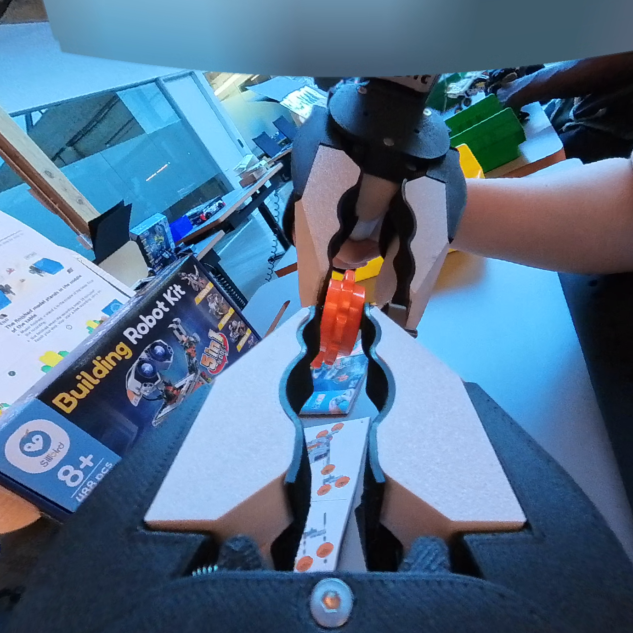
In terms of distance to the camera, which is greater: the spot at (129, 194) or the spot at (451, 225)?
The spot at (129, 194).

Tell me the distance from the viewpoint to the spot at (266, 146).
514.3 cm.

From the camera, how far is the spot at (70, 308)?
52.5 cm.

Calculate the distance from the spot at (451, 225) to the spot at (70, 308).
51.9 cm.

